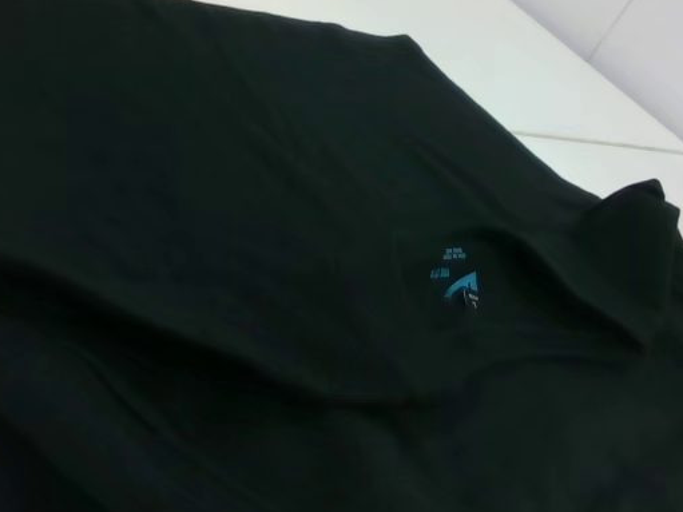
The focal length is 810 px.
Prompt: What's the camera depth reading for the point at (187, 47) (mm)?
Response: 450mm.

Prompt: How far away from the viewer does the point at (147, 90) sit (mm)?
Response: 397mm.

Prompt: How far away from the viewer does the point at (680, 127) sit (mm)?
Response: 915mm.

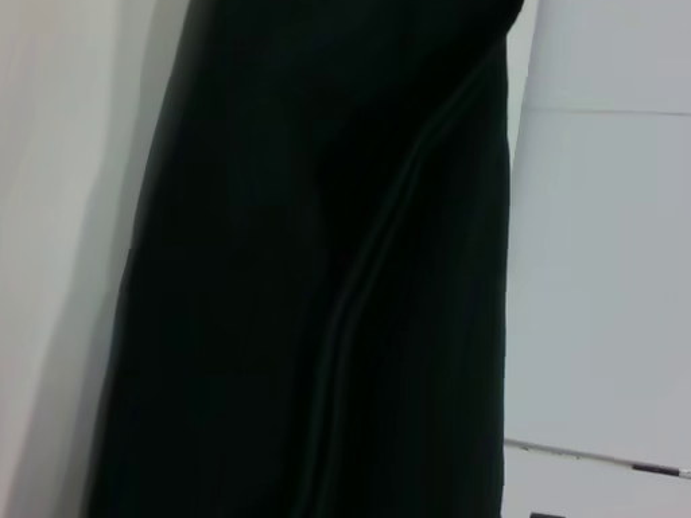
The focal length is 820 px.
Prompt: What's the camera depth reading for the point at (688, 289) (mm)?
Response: 809mm.

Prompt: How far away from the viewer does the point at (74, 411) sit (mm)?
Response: 170mm.

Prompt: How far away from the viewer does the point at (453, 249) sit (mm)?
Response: 216mm.

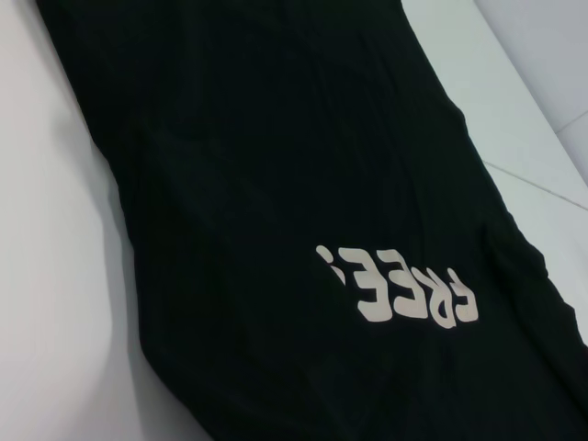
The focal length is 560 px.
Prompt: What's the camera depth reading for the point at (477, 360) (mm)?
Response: 403mm.

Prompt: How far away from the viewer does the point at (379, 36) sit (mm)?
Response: 629mm.

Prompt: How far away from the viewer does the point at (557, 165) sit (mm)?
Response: 872mm.

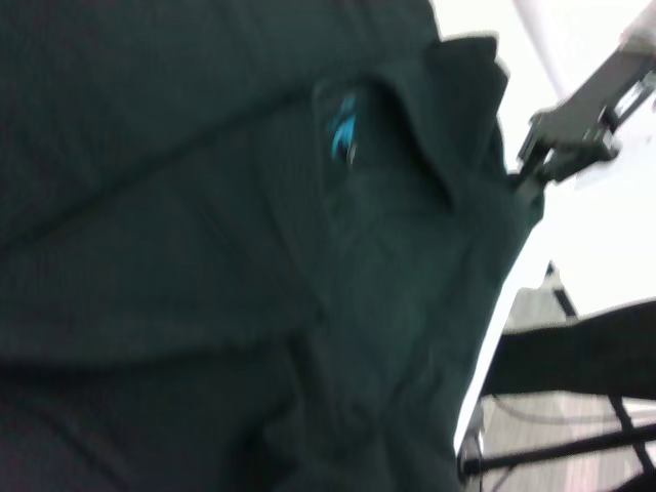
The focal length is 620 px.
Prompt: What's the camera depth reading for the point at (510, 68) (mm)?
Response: 675mm.

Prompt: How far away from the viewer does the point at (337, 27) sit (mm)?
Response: 381mm.

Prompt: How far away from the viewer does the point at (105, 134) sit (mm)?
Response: 220mm.

